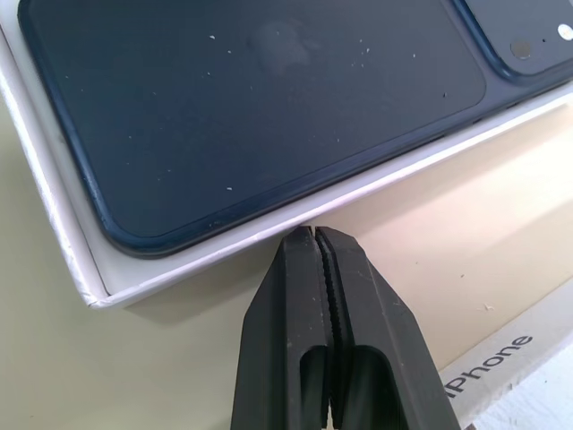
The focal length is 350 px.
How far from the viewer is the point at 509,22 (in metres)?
0.111

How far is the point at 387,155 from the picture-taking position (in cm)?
9.5

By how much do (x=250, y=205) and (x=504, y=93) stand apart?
8.5 centimetres

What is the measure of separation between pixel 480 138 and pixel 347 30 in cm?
5.0

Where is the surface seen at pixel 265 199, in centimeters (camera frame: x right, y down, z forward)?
(-0.4, -0.4, 8.8)

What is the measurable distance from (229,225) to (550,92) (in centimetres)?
11.5

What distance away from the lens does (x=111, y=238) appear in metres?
0.084

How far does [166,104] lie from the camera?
0.089m

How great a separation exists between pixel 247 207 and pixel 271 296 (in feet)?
0.085

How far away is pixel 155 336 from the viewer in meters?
0.098

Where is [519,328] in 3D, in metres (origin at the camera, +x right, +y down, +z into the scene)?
(0.074, 0.036, 0.109)

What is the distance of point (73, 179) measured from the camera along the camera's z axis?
0.086m

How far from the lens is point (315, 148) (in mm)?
92

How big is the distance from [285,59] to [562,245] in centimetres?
11.7

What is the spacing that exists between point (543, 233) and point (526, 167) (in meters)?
0.026

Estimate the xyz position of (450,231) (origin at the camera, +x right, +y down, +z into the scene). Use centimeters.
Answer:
(5.8, 0.6, 12.0)

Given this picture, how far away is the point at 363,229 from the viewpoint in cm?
11.3

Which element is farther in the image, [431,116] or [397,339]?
[431,116]

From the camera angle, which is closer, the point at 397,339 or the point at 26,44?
the point at 397,339

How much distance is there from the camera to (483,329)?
0.111 m

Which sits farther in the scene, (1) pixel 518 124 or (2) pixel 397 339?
(1) pixel 518 124
